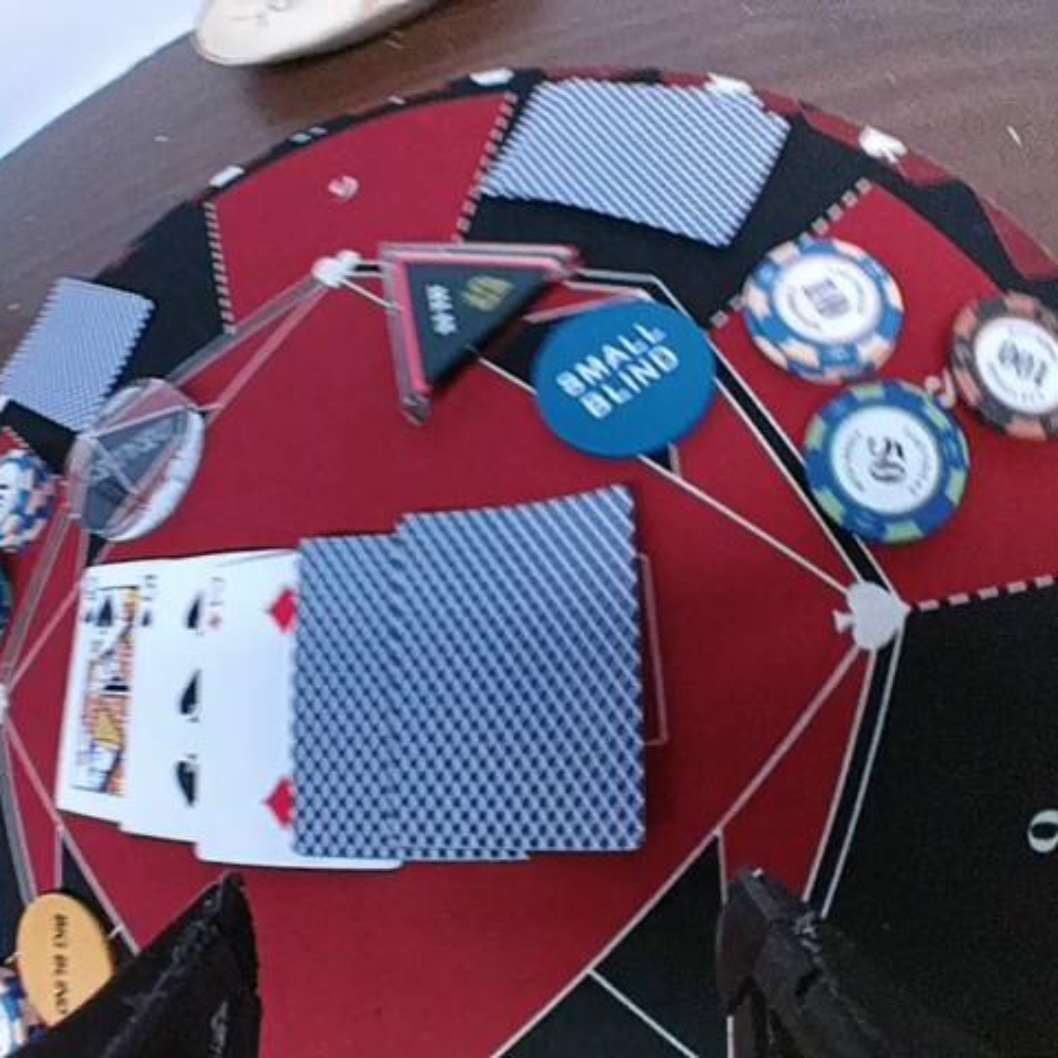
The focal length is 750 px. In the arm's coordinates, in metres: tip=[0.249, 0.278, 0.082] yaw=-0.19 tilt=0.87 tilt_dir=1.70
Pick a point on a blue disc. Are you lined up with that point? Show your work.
Blue disc: at (624, 373)
Where the gripper would land if lowered straight down: (603, 880)
Error right in the picture ≈ 0.016 m
Error up in the picture ≈ 0.124 m
Picture right, in the arm's axes = (cos(yaw), sin(yaw)) = (cos(-0.19), sin(-0.19)) = (0.982, -0.189)
Picture up, in the arm's axes = (-sin(yaw), cos(yaw)) = (0.189, 0.982)
Move = error right × picture right + error up × picture up = 0.016 × (0.982, -0.189) + 0.124 × (0.189, 0.982) = (0.039, 0.119) m
Target = tip + move = (0.249, 0.278) + (0.039, 0.119) = (0.288, 0.397) m
Length of the move = √(0.039² + 0.119²) = 0.125 m
Lined up (within 0.02 m)? 0.125 ≥ 0.02, so no
